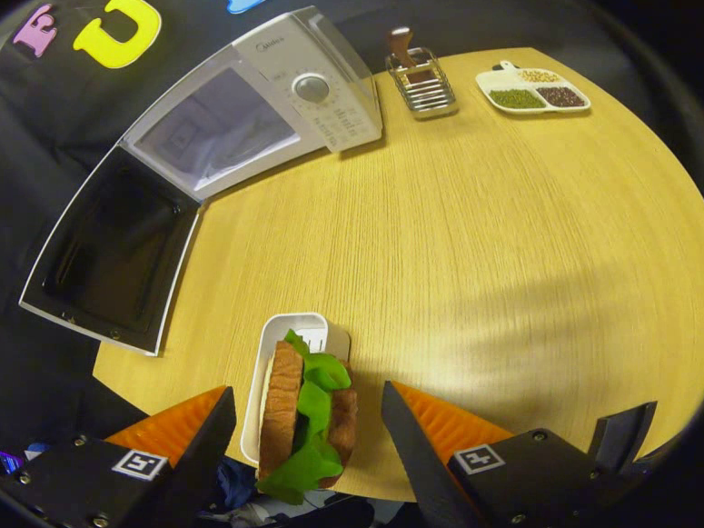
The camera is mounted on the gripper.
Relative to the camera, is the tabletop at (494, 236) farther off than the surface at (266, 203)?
no
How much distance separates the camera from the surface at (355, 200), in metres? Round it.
Around 0.35 m.
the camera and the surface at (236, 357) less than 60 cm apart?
yes
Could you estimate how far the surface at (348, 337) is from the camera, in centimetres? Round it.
The surface at (348, 337) sits about 26 cm away.
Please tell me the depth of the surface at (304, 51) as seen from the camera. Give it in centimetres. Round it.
24 cm.
